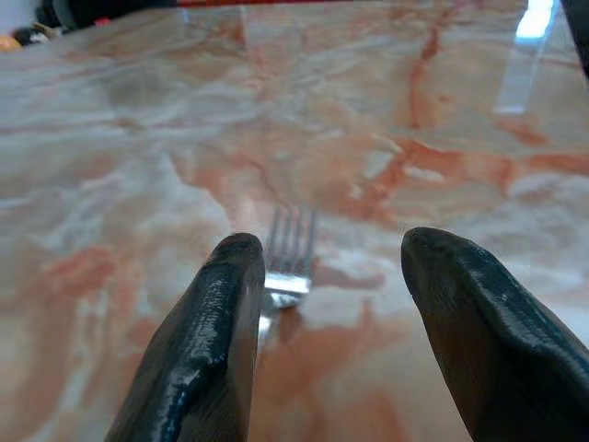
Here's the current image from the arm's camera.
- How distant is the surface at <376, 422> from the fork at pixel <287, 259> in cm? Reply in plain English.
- Measured point to point, the fork at pixel <287, 259> and the surface at <376, 422> are 8.2 cm apart.
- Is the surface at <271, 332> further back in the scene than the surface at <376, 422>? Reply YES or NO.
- YES
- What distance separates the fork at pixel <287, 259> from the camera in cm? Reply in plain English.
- The fork at pixel <287, 259> sits 18.1 cm from the camera.
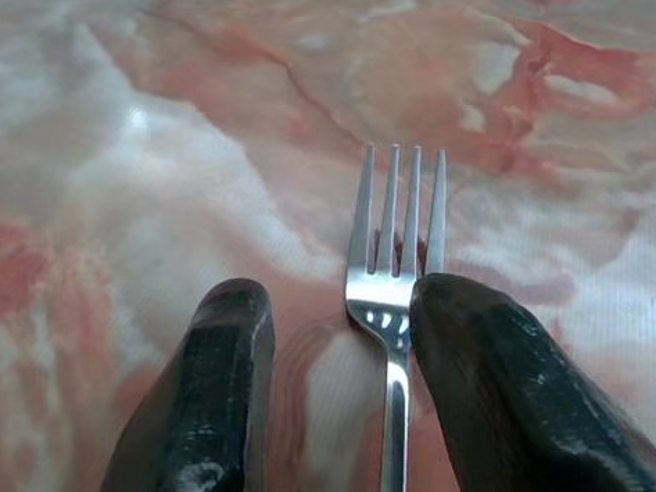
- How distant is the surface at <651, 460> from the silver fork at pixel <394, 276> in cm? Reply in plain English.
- Measured point to point, the silver fork at pixel <394, 276> and the surface at <651, 460> are 8.3 cm apart.
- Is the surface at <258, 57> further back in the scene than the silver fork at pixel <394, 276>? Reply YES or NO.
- YES
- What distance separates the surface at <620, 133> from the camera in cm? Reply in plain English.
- The surface at <620, 133> sits 19.0 cm from the camera.
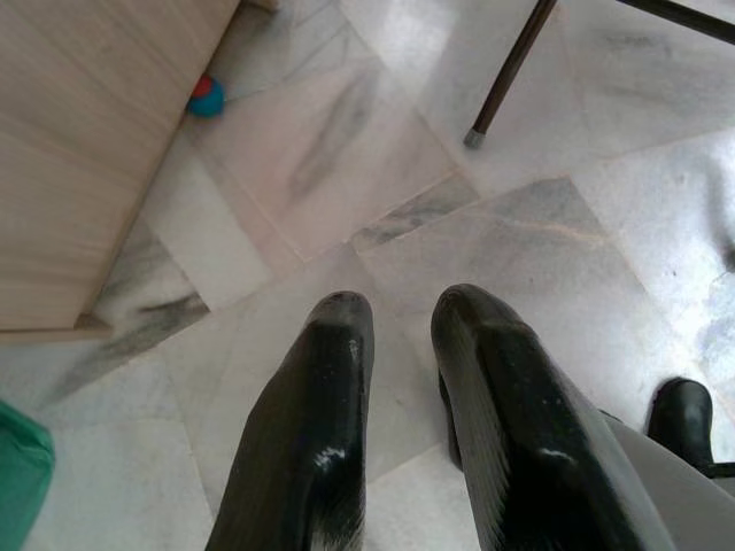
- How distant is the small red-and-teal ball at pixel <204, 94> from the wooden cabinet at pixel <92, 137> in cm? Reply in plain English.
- Measured point to point, the wooden cabinet at pixel <92, 137> and the small red-and-teal ball at pixel <204, 94> are 22.8 cm apart.
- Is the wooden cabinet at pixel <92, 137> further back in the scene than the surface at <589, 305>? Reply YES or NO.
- NO
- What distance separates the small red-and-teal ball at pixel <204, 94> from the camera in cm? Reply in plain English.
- The small red-and-teal ball at pixel <204, 94> sits 70.4 cm from the camera.
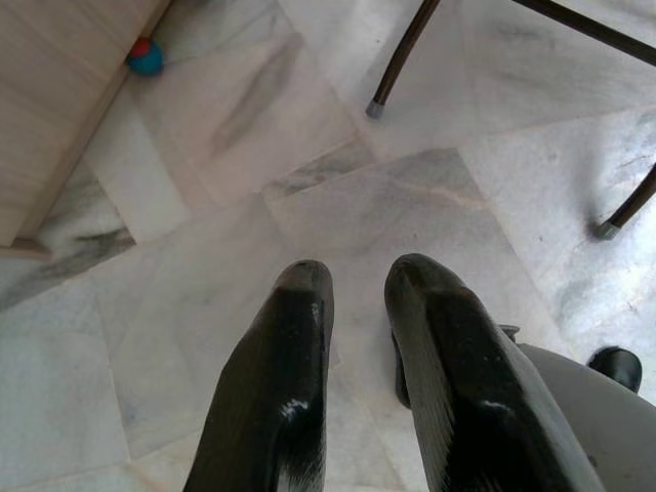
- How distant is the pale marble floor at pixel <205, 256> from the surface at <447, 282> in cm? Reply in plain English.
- Measured point to point, the surface at <447, 282> and the pale marble floor at pixel <205, 256> are 68.0 cm apart.
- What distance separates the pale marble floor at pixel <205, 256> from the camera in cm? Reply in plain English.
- The pale marble floor at pixel <205, 256> sits 71.7 cm from the camera.
